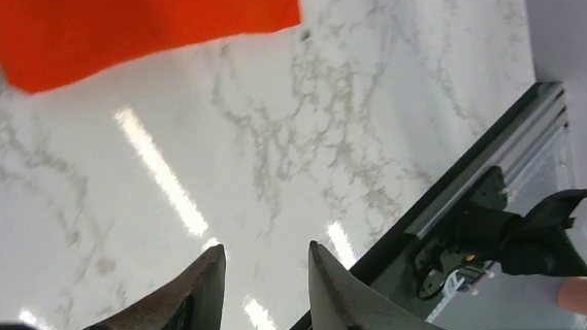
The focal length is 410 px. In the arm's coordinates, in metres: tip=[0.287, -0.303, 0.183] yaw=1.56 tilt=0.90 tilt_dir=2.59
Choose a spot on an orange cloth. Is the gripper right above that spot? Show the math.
Orange cloth: pixel (55, 17)
Where the gripper would land: (139, 200)
Gap right in the picture ~ -0.048 m
Gap up in the picture ~ 0.113 m
Picture right, in the arm's axes = (cos(yaw), sin(yaw)) = (cos(1.56), sin(1.56)) = (0.011, 1.000)
Picture up, in the arm's axes = (-sin(yaw), cos(yaw)) = (-1.000, 0.011)
Move = gap right * picture right + gap up * picture up = -0.048 * (0.011, 1.000) + 0.113 * (-1.000, 0.011) = (-0.114, -0.047) m
New position = tip + move = (0.287, -0.303) + (-0.114, -0.047) = (0.173, -0.350) m
Distance to move = sqrt((-0.114)**2 + (-0.047)**2) = 0.123 m
Lined up (within 0.02 m)? 0.123 >= 0.02, so no
